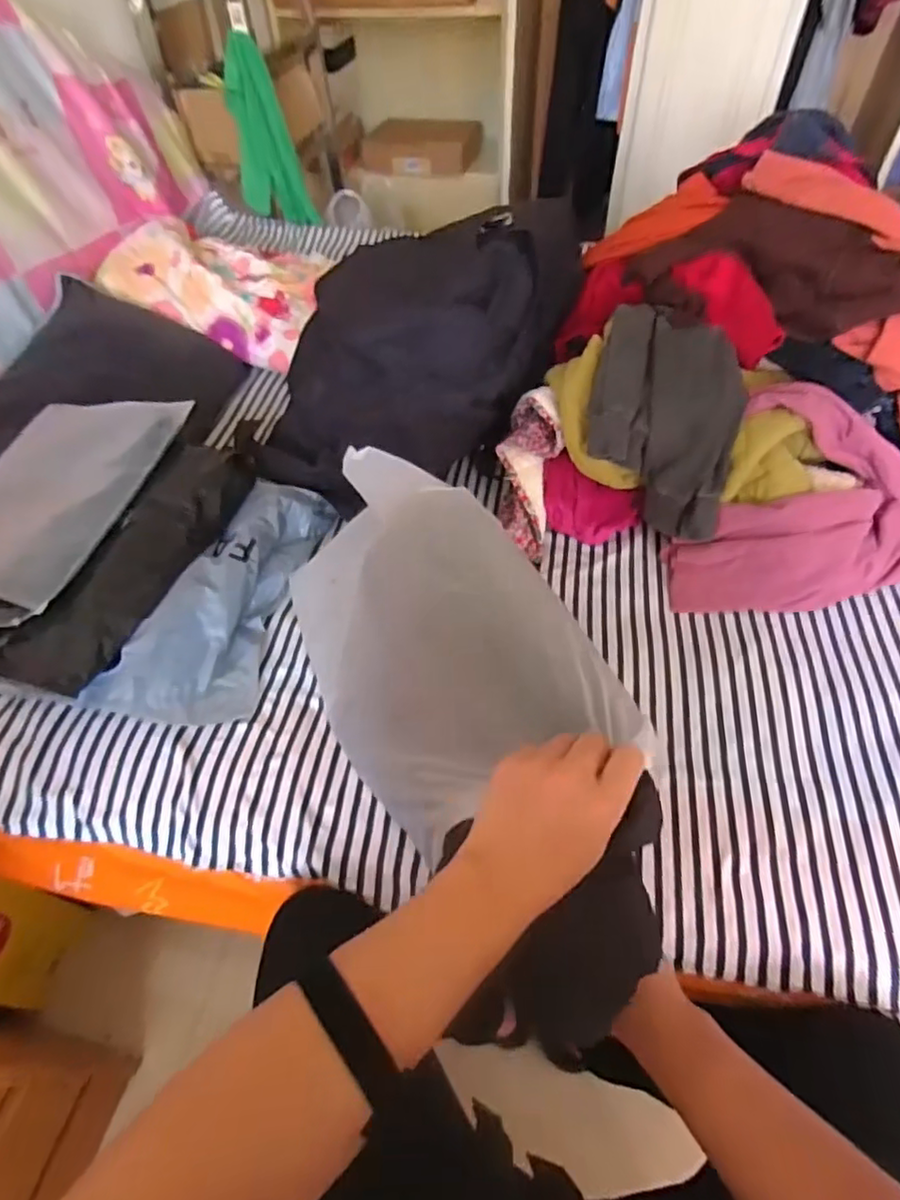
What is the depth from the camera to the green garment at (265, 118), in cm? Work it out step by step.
Edge pixels: (230, 30), (298, 224)
True span across the line of sight ≈ 49.5 cm
Span in the image = sqrt((298 - 230)^2 + (224 - 30)^2) = 206 px
Focal length ≈ 600 px
Depth = focal length * true span / span in the image = 600 * 49.5 / 206 = 144.2 cm
